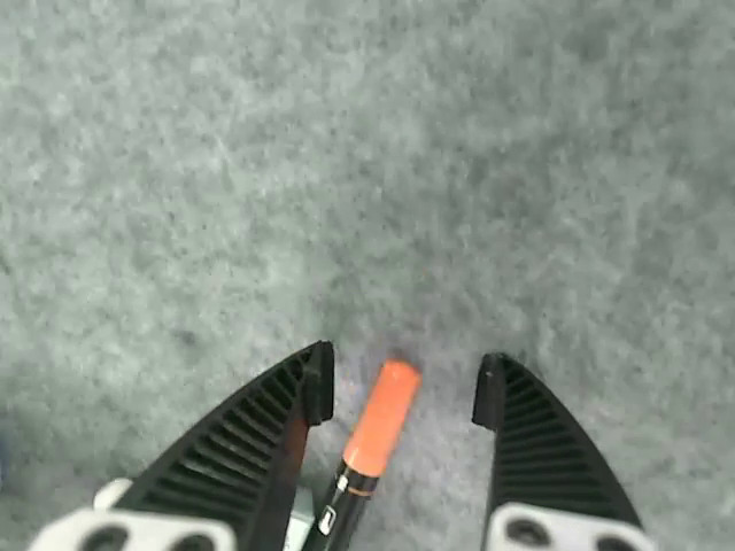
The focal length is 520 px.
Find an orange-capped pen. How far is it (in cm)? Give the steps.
Pixel: (373, 441)
Edge pixels: (343, 451), (384, 469)
Apparent span = sqrt((384 - 343)^2 + (469 - 451)^2) = 45 px
True span: about 1.0 cm
Distance = focal length * true span / apparent span = 520 * 1.0 / 45 = 11.6 cm
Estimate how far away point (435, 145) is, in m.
0.116
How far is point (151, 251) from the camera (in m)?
0.128
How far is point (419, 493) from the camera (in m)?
0.129
